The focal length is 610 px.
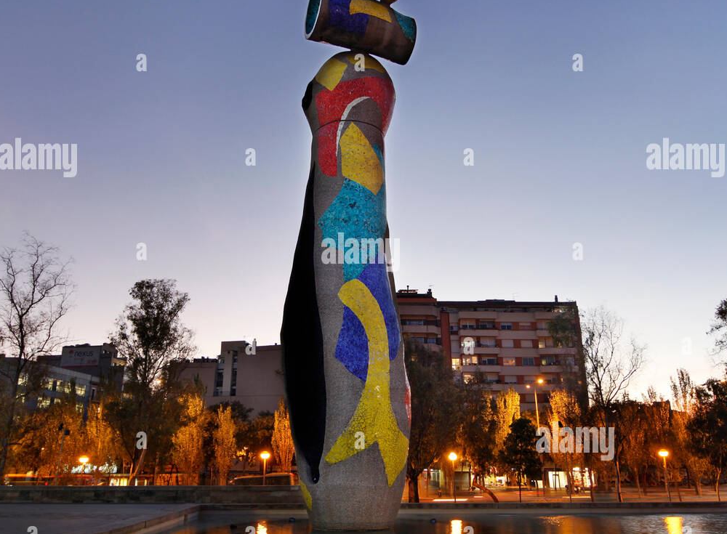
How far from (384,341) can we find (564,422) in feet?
108

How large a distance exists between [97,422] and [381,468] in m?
37.6

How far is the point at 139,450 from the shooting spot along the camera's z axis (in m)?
35.3

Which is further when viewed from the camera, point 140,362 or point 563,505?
point 140,362

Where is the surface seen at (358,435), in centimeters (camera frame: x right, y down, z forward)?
(-12, 358, 1287)

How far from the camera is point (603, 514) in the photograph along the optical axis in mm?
21089

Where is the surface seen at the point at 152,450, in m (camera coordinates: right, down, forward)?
(-12.60, 10.97, 36.05)

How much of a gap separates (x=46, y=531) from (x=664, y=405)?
48643 millimetres

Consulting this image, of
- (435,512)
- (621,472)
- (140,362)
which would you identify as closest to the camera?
(435,512)

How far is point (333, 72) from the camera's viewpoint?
51.2 feet

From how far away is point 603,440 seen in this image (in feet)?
119

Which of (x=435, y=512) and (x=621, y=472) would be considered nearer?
(x=435, y=512)

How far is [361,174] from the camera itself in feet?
48.5

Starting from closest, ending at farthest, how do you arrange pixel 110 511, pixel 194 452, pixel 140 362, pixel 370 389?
pixel 370 389 < pixel 110 511 < pixel 140 362 < pixel 194 452

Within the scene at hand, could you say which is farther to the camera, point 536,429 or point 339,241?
point 536,429

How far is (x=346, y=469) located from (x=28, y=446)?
115ft

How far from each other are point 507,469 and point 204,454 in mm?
30193

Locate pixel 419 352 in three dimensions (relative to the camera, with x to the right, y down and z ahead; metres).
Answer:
(3.99, 6.08, 43.10)

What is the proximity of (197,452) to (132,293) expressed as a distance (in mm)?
14488

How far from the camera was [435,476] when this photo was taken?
212ft

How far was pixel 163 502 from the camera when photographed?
75.3 feet

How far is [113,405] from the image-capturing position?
1372 inches

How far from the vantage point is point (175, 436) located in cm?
4116
